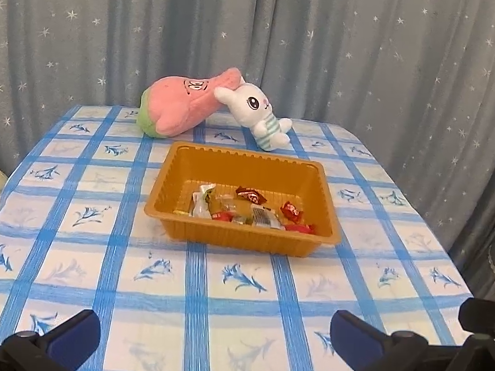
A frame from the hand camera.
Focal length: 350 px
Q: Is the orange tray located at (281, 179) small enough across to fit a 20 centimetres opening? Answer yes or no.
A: No
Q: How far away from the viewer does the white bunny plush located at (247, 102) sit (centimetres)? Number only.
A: 70.6
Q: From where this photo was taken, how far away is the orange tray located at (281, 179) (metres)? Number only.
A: 0.629
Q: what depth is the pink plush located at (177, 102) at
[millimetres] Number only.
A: 710
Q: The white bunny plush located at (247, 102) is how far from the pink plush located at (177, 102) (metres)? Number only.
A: 0.149
